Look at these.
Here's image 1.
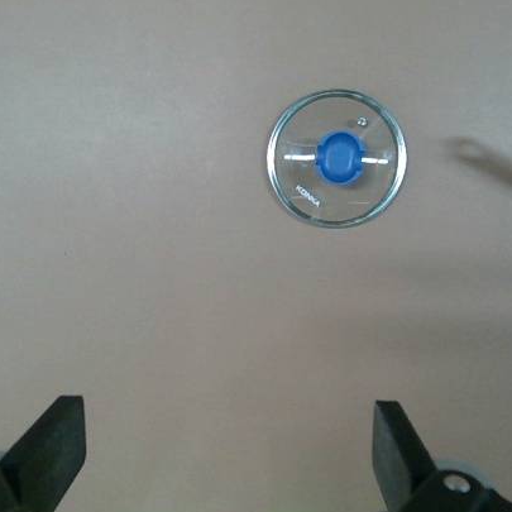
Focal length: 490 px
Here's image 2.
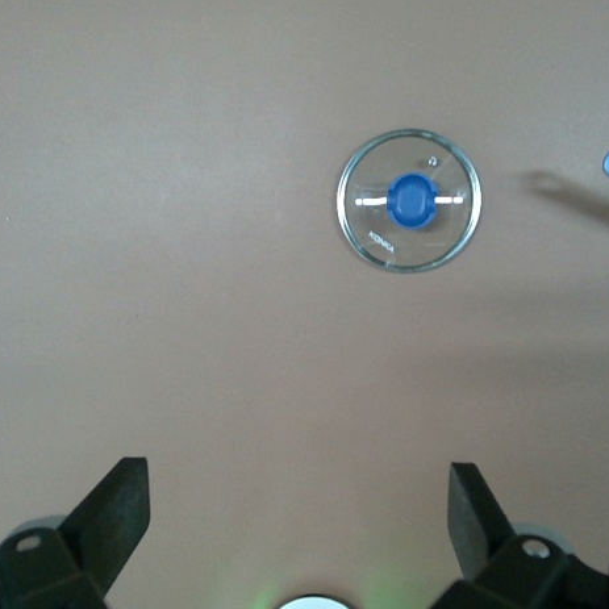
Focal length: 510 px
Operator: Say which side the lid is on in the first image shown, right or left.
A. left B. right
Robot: B
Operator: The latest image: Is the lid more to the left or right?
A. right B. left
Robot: A
